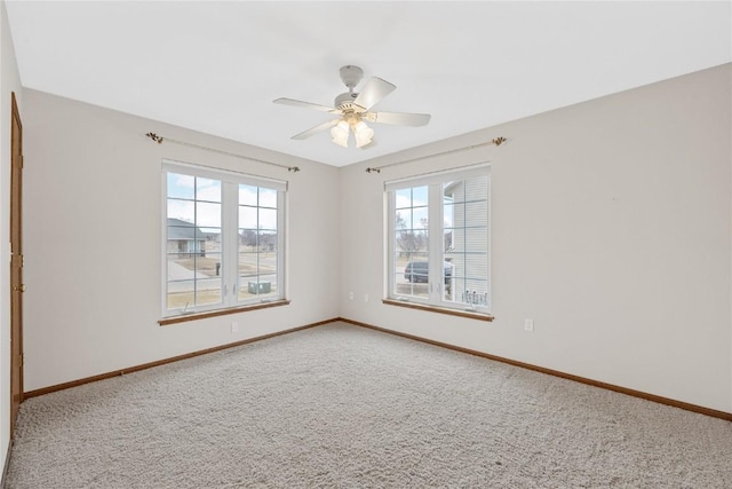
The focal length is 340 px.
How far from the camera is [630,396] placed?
2.67 meters

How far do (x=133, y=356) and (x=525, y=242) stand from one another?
3906 mm

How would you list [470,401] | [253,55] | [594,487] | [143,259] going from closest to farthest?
1. [594,487]
2. [253,55]
3. [470,401]
4. [143,259]

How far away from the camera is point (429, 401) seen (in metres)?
2.62

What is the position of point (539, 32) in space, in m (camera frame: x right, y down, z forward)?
(1.01, -1.23, 1.96)

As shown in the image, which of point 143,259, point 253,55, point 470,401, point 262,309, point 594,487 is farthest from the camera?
point 262,309

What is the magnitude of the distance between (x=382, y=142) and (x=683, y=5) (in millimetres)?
2680

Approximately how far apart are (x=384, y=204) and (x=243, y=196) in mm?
1832

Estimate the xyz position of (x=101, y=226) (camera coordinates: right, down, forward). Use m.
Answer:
(-2.35, -0.16, 2.99)

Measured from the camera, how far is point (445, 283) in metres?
4.07

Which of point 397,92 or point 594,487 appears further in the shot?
point 397,92

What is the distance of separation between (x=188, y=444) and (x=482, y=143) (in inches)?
142

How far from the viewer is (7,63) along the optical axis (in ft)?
6.23

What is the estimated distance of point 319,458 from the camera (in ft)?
6.34

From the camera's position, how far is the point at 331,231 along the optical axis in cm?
510

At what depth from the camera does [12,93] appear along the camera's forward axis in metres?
2.06

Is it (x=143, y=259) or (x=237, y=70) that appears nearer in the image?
(x=237, y=70)

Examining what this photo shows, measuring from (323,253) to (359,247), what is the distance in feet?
1.81

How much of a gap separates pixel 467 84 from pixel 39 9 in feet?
8.62

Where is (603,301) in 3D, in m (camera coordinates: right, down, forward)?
(2.00, 0.48, 2.83)

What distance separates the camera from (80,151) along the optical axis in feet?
9.48

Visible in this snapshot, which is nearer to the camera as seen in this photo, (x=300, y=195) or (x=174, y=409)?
(x=174, y=409)

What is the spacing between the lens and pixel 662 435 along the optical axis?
2.15 meters
